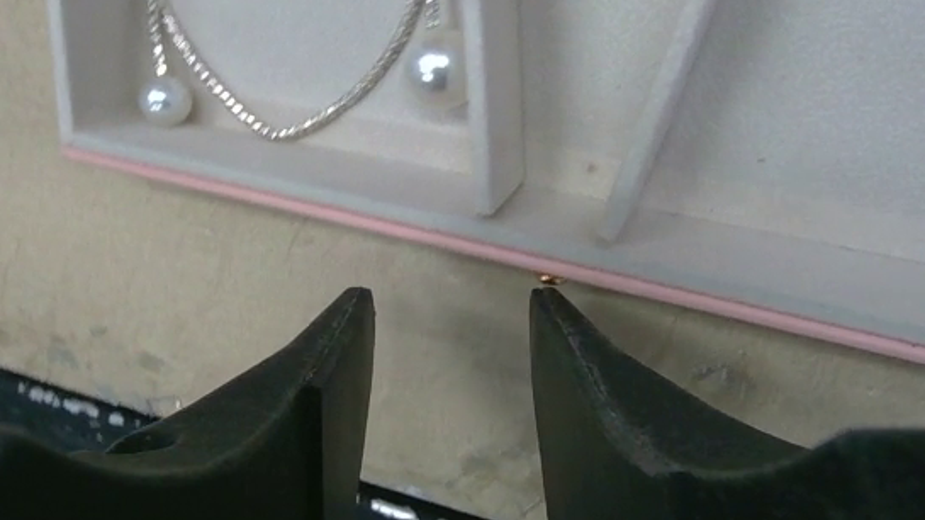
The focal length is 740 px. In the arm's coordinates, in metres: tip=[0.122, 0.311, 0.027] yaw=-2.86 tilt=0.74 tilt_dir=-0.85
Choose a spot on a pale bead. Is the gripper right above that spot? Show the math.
Pale bead: at (437, 55)
Going straight down, the gripper lands at: (482, 277)
Error right in the picture ≈ -0.004 m
Error up in the picture ≈ 0.049 m
Picture right, in the arm's axes = (cos(yaw), sin(yaw)) = (cos(-2.86), sin(-2.86)) = (-0.961, -0.278)
Picture up, in the arm's axes = (-sin(yaw), cos(yaw)) = (0.278, -0.961)
Move = error right * picture right + error up * picture up = -0.004 * (-0.961, -0.278) + 0.049 * (0.278, -0.961) = (0.017, -0.046) m
Target = tip + move = (0.122, 0.311) + (0.017, -0.046) = (0.139, 0.265) m
Distance to move = sqrt(0.017^2 + (-0.046)^2) = 0.049 m
Lined up (within 0.02 m)? 0.049 >= 0.02, so no
